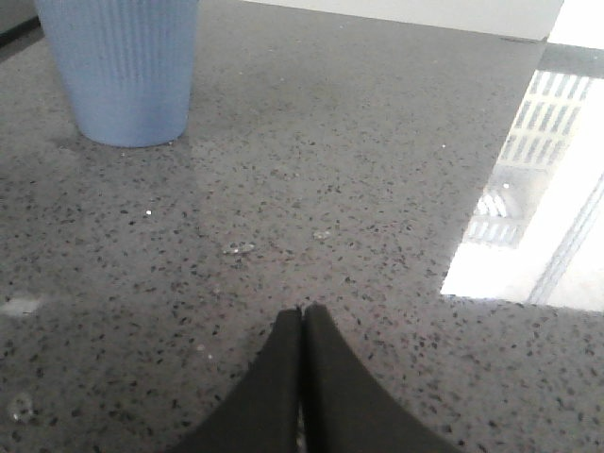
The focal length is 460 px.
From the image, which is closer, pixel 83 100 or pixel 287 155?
pixel 83 100

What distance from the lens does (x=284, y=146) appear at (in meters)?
0.263

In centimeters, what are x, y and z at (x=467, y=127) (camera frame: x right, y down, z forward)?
(11.0, -6.0, 31.6)

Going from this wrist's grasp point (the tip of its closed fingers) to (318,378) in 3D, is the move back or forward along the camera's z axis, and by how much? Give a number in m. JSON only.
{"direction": "back", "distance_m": 0.035}

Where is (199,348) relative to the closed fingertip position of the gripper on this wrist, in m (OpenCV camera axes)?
(-0.035, 0.011, 0.034)

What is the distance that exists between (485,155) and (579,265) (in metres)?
0.097

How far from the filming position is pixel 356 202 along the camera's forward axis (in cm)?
22.9

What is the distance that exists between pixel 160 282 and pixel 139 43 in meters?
0.109

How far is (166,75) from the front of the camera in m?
0.222

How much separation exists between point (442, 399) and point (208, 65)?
286 millimetres

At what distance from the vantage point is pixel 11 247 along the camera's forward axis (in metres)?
0.175

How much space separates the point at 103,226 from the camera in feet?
0.625

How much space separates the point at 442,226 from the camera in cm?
22.2

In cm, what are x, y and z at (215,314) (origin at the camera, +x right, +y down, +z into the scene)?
(-3.2, 3.4, 16.3)

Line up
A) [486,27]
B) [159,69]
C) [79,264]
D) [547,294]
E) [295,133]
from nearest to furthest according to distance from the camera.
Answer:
1. [79,264]
2. [547,294]
3. [159,69]
4. [295,133]
5. [486,27]

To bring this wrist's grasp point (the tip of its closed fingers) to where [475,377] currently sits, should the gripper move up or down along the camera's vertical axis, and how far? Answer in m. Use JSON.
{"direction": "down", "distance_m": 0.022}

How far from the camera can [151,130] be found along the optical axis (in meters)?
0.242

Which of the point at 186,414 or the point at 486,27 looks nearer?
the point at 186,414

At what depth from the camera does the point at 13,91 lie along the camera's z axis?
10.86 inches

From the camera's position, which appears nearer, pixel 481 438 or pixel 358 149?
pixel 481 438

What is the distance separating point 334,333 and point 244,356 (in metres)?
0.062

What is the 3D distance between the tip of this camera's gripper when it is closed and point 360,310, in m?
0.059

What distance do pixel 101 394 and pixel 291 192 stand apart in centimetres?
12.3

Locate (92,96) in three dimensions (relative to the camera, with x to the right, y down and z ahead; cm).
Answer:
(-10.1, -5.7, 22.2)

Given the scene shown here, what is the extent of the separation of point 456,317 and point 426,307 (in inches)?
0.46

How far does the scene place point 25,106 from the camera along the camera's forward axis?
262mm

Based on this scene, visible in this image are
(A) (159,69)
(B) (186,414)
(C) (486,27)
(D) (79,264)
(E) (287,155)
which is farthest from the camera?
(C) (486,27)
